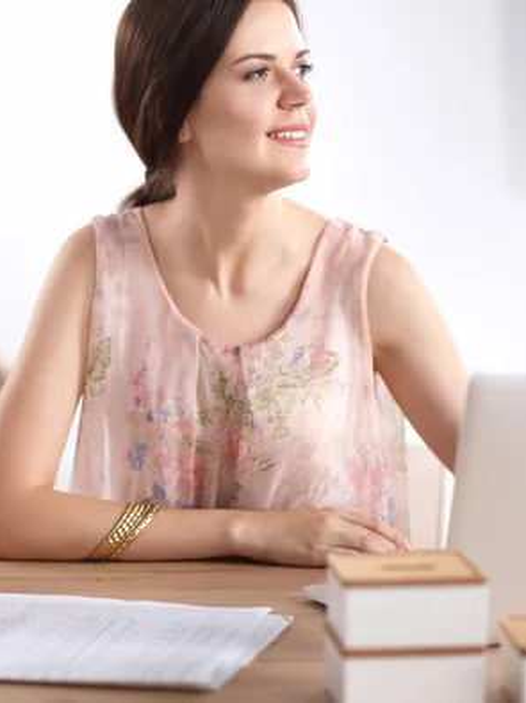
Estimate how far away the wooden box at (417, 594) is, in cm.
170.2
